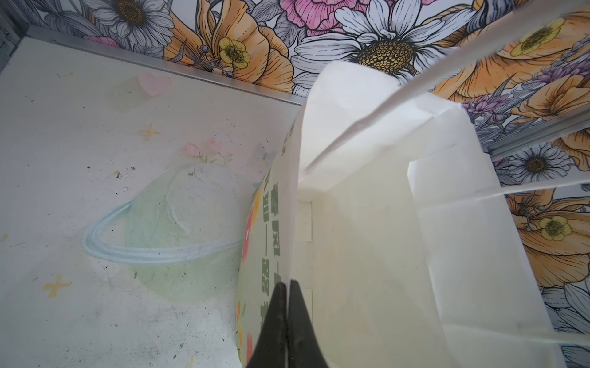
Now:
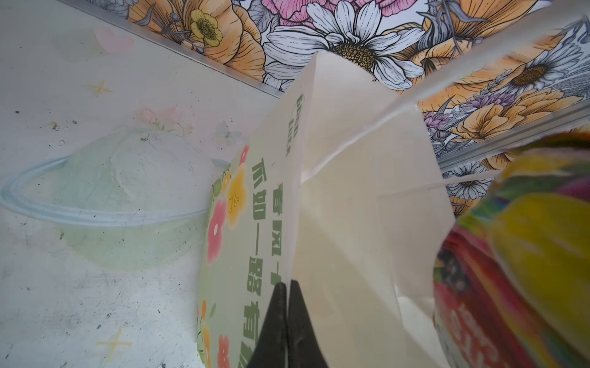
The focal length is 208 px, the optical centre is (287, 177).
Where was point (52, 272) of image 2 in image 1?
[132, 309]
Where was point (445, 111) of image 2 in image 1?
[503, 92]
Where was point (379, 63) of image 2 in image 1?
[419, 54]
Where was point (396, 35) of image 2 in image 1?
[440, 21]
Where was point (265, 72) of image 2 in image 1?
[293, 83]
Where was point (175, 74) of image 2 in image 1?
[211, 104]
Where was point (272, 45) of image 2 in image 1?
[299, 57]
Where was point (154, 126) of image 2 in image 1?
[198, 160]
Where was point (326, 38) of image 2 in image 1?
[358, 39]
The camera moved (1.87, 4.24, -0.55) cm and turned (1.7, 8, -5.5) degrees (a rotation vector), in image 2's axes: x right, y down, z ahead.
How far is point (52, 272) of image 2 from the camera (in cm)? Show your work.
Match in image 1: (132, 309)
Lens distortion: small, but non-square pixels can throw off triangulation
Depth ≈ 23.2 cm
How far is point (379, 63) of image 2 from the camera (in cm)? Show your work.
Match in image 1: (419, 54)
Lens distortion: small, but non-square pixels can throw off triangulation
Depth ≈ 43.7 cm
